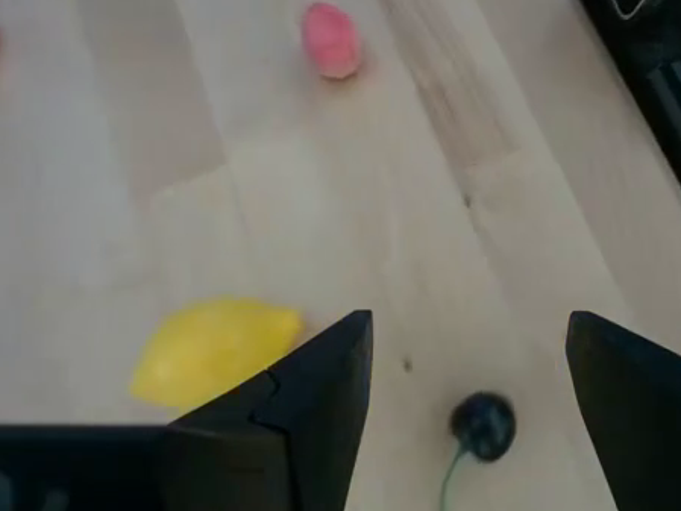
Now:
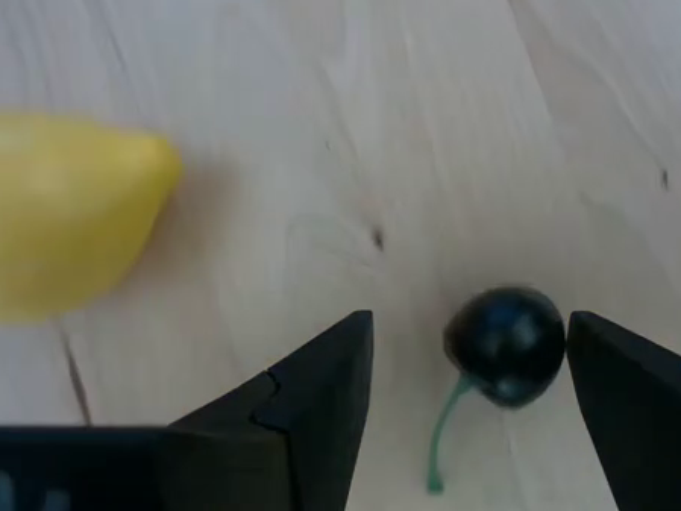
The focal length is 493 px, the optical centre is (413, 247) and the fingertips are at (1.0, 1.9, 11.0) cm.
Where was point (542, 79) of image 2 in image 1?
[493, 270]
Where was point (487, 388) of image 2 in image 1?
[474, 449]
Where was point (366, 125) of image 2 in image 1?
[399, 298]
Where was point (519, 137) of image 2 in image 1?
[483, 302]
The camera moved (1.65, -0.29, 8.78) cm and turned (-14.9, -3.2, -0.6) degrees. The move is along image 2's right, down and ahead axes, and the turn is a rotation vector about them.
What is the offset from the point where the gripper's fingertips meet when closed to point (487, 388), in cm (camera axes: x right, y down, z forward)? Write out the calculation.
Match in image 1: (474, 449)
Lens distortion: small
Without the rotation = (474, 449) rotated by (14.9, 3.2, 0.6) degrees = (496, 313)
Shift in y = 313 - 388 = -75 px
Pixels from centre = 313 - 247 = 66 px
Depth = (focal length * move down - pixels from centre * move ahead) / shift = (493 * (-0.29) - 66 * 8.78) / (-75) = (-142.97 - 579.48) / (-75) = -722.45 / (-75) = 9.6 cm
Right of the camera = (x - centre x) * depth / focal length = (487 - 413) * 9.6 / 493 = 1.4 cm
Down from the camera = (y - centre y) * depth / focal length = (388 - 247) * 9.6 / 493 = 2.7 cm
From the fingertips = (right, down, depth) - fingertips = (1.4, 2.7, 9.6) - (1.0, 1.9, 11.0) = (0.4, 0.8, -1.4) cm
Between the fingers? yes
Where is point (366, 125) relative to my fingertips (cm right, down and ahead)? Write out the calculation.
Match in image 1: (399, 298)
Lens distortion: small
Without the rotation = (399, 298) rotated by (14.9, 3.2, 0.6) degrees = (427, 169)
Shift in x = 427 - 366 = 61 px
Pixels from centre = 427 - 413 = 14 px
Depth = (focal length * move right - pixels from centre * move ahead) / shift = (493 * 1.65 - 14 * 8.78) / 61 = (813.45 - 122.92) / 61 = 690.53 / 61 = 11.3 cm
Right of the camera = (x - centre x) * depth / focal length = (366 - 413) * 11.3 / 493 = -1.1 cm
Down from the camera = (y - centre y) * depth / focal length = (125 - 247) * 11.3 / 493 = -2.8 cm
From the fingertips = (right, down, depth) - fingertips = (-1.1, -2.8, 11.3) - (1.0, 1.9, 11.0) = (-2.1, -4.7, 0.3) cm
Between the fingers? no
